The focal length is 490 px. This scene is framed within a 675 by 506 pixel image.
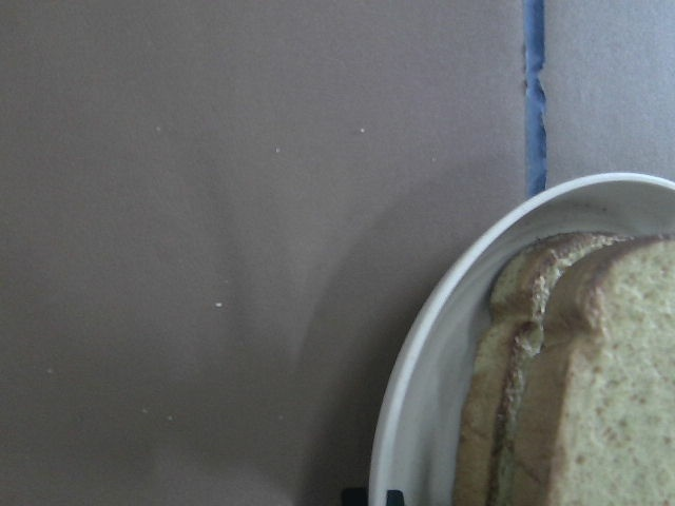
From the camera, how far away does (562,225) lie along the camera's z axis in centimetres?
17.9

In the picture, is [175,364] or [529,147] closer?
[175,364]

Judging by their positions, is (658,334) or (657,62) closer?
(658,334)

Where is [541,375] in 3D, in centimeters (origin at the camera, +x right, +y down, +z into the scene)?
(5.7, 3.4, 13.7)

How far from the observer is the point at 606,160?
0.647ft

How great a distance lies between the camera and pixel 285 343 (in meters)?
0.15

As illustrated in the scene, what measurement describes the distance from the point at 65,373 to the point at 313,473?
79mm

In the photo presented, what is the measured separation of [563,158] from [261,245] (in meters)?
0.12

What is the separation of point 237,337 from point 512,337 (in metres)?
0.09

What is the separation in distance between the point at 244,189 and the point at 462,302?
8.0 centimetres

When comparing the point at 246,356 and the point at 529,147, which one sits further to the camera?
the point at 529,147

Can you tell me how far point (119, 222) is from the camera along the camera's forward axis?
5.24 inches

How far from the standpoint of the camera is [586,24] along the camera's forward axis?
0.19 metres

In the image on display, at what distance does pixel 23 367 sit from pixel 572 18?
21.9 centimetres

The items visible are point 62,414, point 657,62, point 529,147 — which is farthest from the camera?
point 657,62

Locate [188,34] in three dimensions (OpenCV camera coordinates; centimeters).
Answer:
(-4.2, -6.2, 13.8)

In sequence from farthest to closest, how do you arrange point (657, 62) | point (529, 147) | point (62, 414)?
point (657, 62), point (529, 147), point (62, 414)

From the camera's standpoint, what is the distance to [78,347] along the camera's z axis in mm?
130

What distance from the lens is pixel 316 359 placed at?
15.4 centimetres

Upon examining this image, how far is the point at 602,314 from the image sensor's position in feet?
0.42

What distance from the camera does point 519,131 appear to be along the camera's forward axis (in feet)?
0.59

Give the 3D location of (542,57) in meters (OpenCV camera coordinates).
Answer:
(0.077, -0.075, 0.184)

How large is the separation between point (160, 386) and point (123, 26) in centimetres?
9.9
